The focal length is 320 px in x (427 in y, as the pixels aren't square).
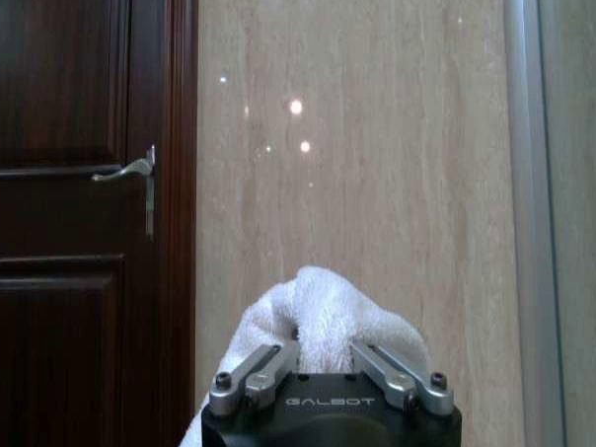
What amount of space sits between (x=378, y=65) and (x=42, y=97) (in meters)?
0.68

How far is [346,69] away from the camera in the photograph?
52.2 centimetres

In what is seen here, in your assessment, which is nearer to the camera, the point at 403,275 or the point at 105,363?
the point at 403,275

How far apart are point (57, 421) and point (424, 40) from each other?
854 mm

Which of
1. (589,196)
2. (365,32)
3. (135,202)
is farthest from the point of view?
(135,202)

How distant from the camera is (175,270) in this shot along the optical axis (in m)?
0.51

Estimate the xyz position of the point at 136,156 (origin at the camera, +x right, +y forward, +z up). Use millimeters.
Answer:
(-325, 651, 101)

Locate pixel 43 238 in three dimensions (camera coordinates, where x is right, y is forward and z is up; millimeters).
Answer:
(-517, 654, -23)

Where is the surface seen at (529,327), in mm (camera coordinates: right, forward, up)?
(330, 446, -111)

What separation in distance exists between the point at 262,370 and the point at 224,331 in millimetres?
393

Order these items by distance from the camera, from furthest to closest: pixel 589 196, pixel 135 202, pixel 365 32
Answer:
pixel 135 202 > pixel 365 32 > pixel 589 196

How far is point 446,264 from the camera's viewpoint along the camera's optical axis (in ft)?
1.58

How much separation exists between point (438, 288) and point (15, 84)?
885 millimetres

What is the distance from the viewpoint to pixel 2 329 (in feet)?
2.12

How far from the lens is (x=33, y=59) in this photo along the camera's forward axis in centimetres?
68.8

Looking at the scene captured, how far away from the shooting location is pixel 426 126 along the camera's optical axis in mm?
501

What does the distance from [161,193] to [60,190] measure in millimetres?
298

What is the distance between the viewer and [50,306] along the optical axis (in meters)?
0.64

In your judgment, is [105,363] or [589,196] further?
[105,363]

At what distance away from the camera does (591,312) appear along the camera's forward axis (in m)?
0.39

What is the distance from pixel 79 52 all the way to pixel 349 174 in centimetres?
60.5

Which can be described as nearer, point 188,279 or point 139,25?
point 188,279

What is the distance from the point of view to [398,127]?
0.51m
